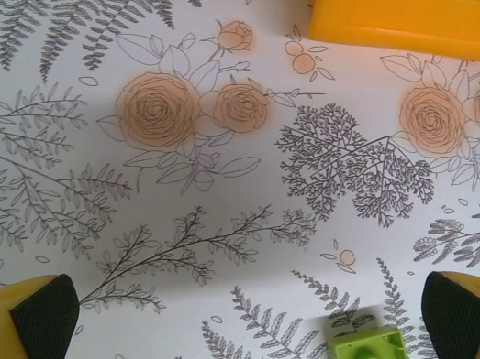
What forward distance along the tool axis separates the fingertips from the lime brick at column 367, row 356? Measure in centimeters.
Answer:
approx. 3 cm
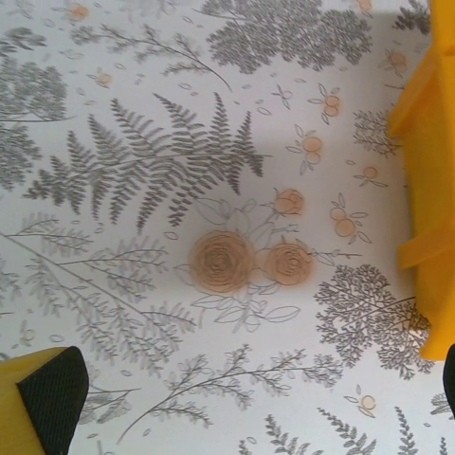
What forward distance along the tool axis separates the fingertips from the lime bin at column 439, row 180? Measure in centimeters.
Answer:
approx. 11 cm
